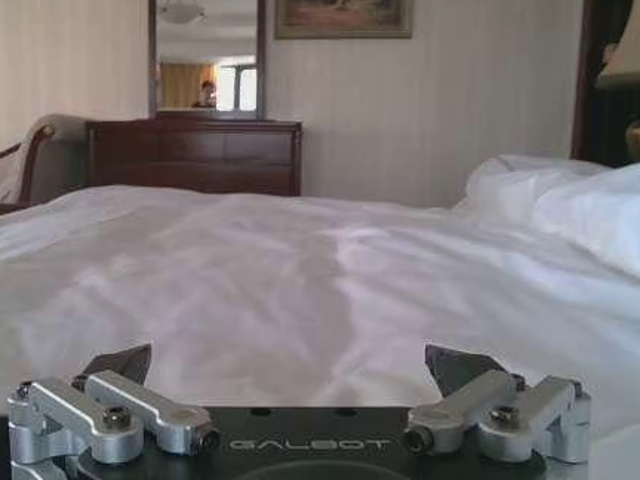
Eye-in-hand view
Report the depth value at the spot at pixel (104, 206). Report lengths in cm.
Maybe 115 cm.
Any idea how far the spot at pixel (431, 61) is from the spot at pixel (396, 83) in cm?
24 cm
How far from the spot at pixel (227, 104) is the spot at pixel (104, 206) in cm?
It comes to 239 cm.
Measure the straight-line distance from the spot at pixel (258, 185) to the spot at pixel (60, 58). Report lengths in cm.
Estimated: 155 cm.
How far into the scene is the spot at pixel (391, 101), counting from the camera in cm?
Roughly 347 cm.
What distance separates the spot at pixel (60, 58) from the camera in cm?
Close to 339 cm.
